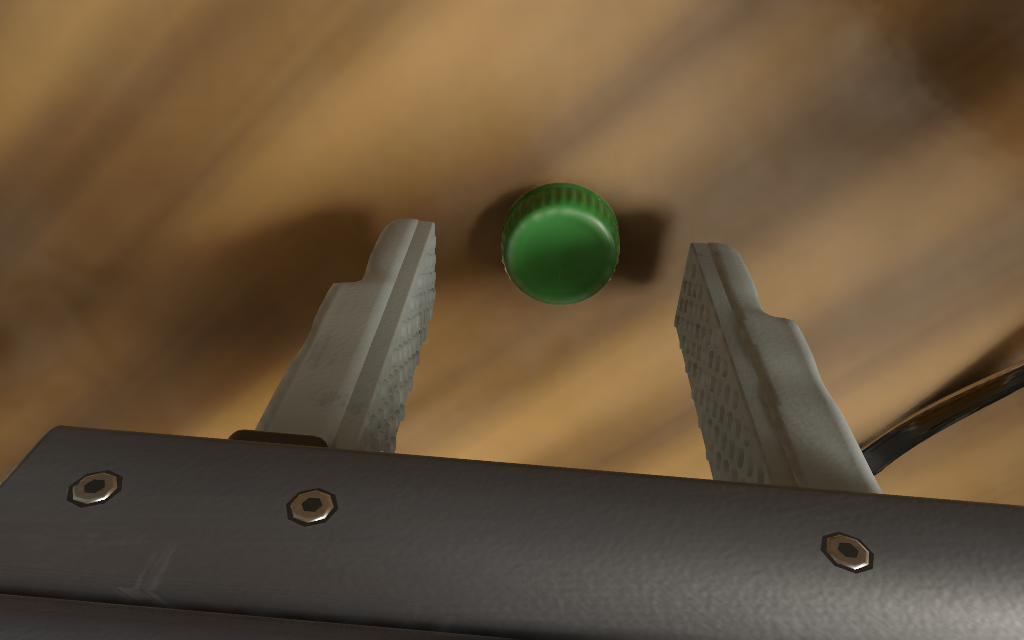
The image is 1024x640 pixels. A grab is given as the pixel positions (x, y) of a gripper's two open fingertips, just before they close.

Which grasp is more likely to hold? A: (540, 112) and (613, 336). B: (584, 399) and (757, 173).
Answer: A

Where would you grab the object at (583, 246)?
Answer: [[455, 238], [668, 236]]

